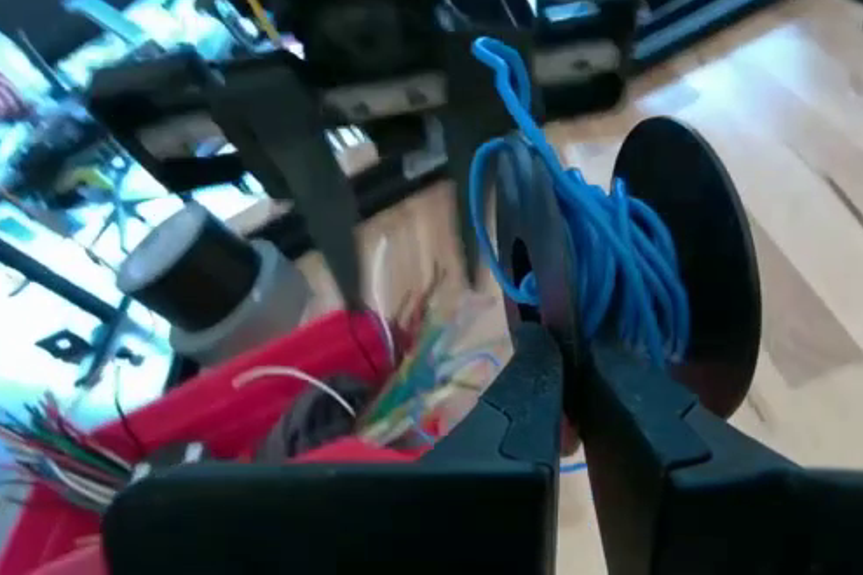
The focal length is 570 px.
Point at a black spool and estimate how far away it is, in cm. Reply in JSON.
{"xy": [187, 276], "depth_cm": 49.8}
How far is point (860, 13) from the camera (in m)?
0.478
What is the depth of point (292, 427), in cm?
37.3
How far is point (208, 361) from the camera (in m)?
0.542
